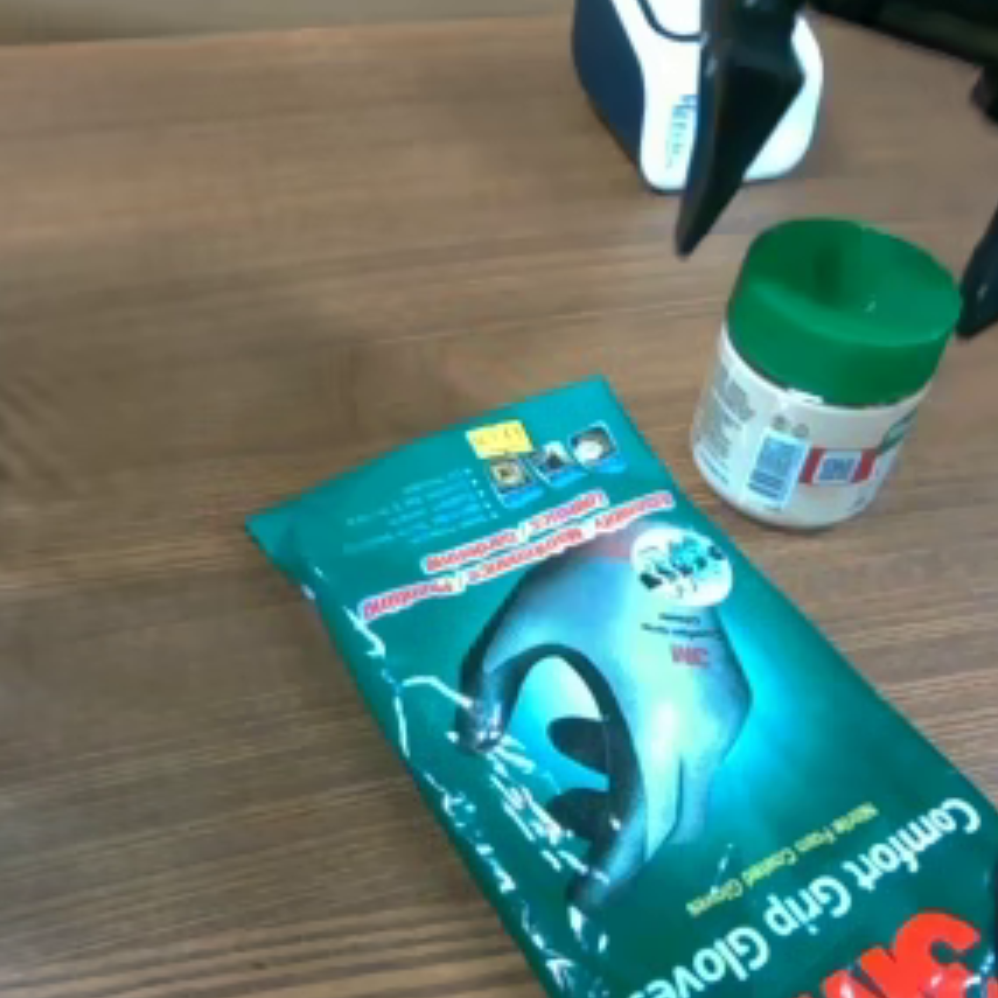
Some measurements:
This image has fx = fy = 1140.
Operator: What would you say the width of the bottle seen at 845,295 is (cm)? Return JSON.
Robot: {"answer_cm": 6.3}
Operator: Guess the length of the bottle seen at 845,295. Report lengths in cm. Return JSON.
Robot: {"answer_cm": 9.8}
